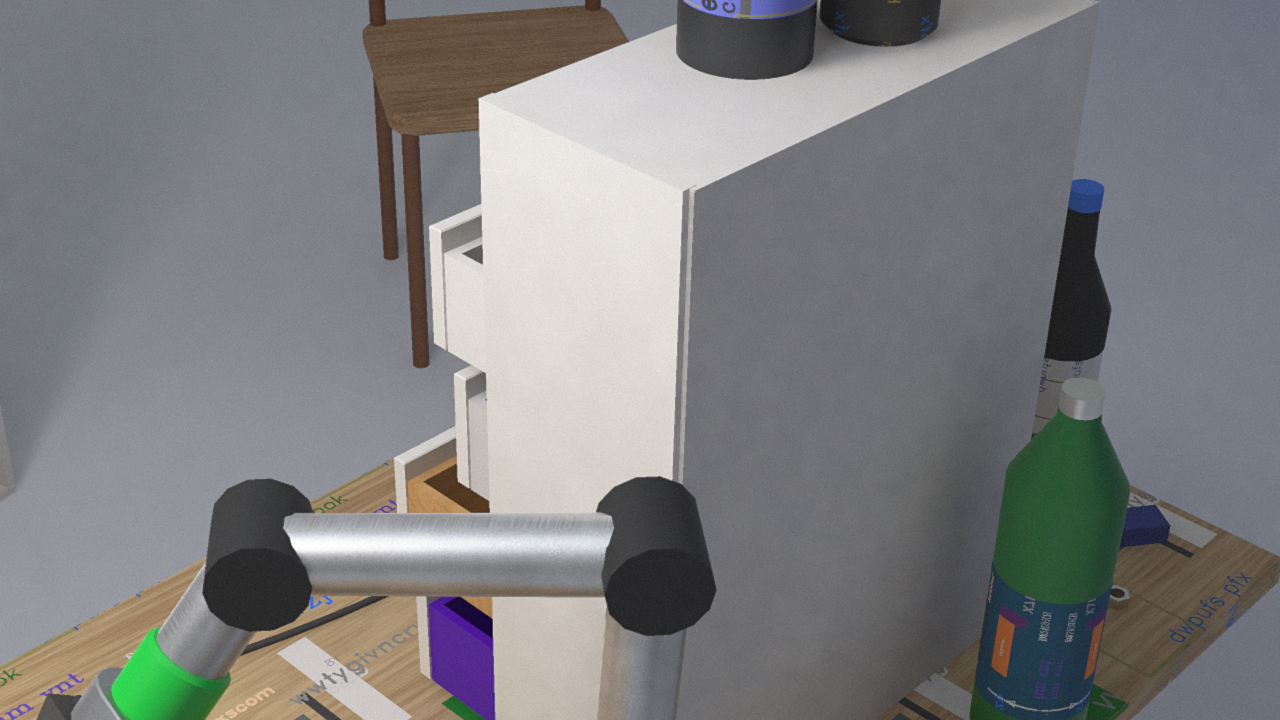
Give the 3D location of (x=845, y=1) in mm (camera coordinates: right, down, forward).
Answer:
(131, -229, 1210)

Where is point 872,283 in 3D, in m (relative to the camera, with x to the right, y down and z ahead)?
(0.150, -0.049, 1.222)

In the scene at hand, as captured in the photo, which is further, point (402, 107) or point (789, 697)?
point (402, 107)

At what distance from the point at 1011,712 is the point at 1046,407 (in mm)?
346

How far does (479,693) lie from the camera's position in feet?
4.76

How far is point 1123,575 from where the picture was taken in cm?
164.2

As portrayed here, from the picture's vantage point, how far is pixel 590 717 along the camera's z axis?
1.31 metres

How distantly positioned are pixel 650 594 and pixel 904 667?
0.57 meters

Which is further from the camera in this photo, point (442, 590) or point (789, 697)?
point (789, 697)

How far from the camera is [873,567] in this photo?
1379 mm

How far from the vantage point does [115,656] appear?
1527mm

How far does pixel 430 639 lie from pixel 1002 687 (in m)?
0.44

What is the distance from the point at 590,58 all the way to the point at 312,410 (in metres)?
1.97

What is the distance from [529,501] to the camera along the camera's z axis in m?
1.27

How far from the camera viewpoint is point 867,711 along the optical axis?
4.812ft

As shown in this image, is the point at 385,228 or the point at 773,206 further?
the point at 385,228

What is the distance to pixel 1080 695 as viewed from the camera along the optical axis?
142.4cm
